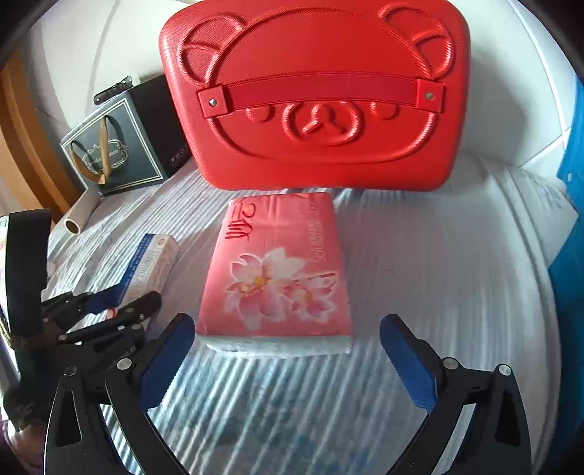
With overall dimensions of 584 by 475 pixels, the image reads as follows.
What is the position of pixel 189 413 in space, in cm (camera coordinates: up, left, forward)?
(-14.2, 8.5, 14.2)

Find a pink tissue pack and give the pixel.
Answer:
[277, 270]

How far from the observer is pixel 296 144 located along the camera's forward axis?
20.8cm

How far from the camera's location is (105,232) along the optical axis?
0.329 meters

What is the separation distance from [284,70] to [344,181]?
133 millimetres

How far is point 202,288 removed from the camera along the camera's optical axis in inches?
8.62

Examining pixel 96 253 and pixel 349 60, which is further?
pixel 96 253

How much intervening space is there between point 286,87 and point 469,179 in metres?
0.314

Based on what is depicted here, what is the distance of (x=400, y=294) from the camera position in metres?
0.185

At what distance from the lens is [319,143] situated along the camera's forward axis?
20.5 centimetres

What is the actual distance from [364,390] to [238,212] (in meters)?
0.189

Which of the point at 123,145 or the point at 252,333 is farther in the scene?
the point at 123,145

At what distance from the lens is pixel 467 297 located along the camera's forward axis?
0.163 metres

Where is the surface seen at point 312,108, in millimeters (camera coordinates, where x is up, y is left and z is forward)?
(130, -22, 178)

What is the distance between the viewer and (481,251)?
18.7 centimetres

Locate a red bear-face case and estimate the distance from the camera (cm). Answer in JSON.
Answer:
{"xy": [314, 98], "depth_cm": 17.0}

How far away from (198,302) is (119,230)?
254 mm

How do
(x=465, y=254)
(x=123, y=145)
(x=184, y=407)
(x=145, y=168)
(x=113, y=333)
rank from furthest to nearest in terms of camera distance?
(x=145, y=168) > (x=123, y=145) > (x=465, y=254) > (x=184, y=407) > (x=113, y=333)

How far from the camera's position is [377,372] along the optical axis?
148 mm
